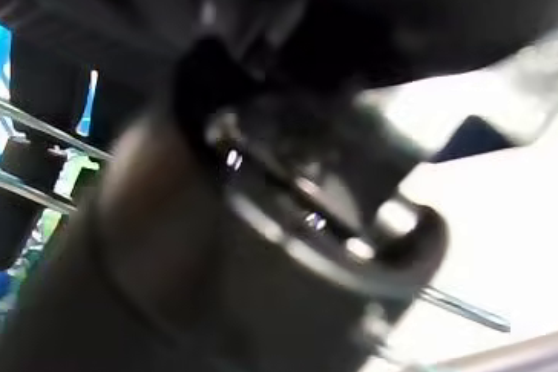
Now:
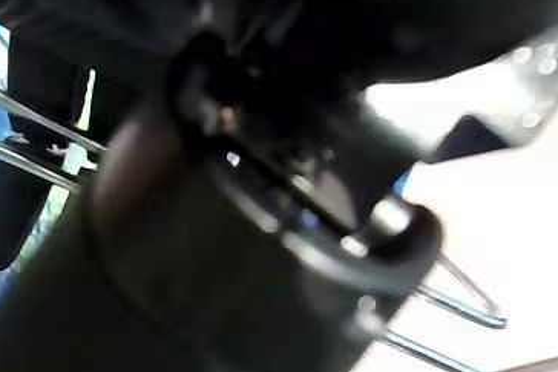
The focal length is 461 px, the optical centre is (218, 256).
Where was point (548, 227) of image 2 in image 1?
[489, 203]
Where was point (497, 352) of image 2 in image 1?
[432, 341]
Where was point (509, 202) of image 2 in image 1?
[444, 177]
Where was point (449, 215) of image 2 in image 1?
hidden
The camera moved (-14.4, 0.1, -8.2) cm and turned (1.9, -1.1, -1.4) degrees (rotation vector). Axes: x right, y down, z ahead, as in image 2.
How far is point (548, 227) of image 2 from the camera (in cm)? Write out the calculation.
In image 1: (489, 203)
Lens distortion: small
Without the rotation = (489, 203) rotated by (-1.9, 1.1, 1.4) degrees = (501, 225)
Disparity in x = 501 - 548 = -47 px
Pixels from centre = 501 - 218 = 283 px
Depth = (focal length × move right - pixels from centre × move ahead) / disparity = (461 × (-14.4) - 283 × (-8.2)) / (-47) = (-6638.4 - (-2320.6)) / (-47) = -4317.8 / (-47) = 91.9 cm
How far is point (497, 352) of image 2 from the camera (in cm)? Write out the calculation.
In image 1: (432, 341)
Lens distortion: small
Without the rotation = (432, 341) rotated by (-1.9, 1.1, 1.4) degrees = (442, 363)
Disparity in x = 442 - 497 = -55 px
Pixels from centre = 442 - 218 = 224 px
Depth = (focal length × move right - pixels from centre × move ahead) / disparity = (461 × (-14.4) - 224 × (-8.2)) / (-55) = (-6638.4 - (-1836.8)) / (-55) = -4801.6 / (-55) = 87.3 cm
